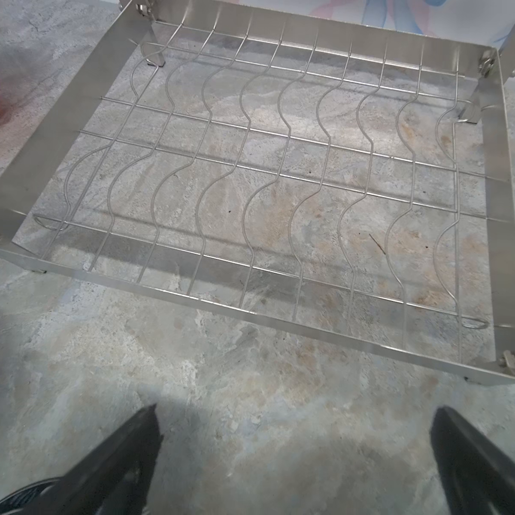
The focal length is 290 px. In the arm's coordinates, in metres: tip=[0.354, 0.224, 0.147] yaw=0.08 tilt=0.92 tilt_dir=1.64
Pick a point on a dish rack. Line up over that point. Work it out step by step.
Dish rack: at (260, 168)
Going straight down, the gripper lands at: (290, 414)
Gap right in the image ~ -0.033 m
Gap up in the image ~ 0.212 m
Image right, in the arm's axes = (cos(yaw), sin(yaw)) = (cos(0.08), sin(0.08)) = (0.997, 0.080)
Image up, in the arm's axes = (-sin(yaw), cos(yaw)) = (-0.080, 0.997)
Move = gap right * image right + gap up * image up = -0.033 * (0.997, 0.080) + 0.212 * (-0.080, 0.997) = (-0.050, 0.209) m
Goal = tip + move = (0.354, 0.224) + (-0.050, 0.209) = (0.304, 0.433) m
Length of the move = sqrt((-0.050)**2 + 0.209**2) = 0.215 m
Lined up already (within 0.02 m)? 0.215 >= 0.02, so no
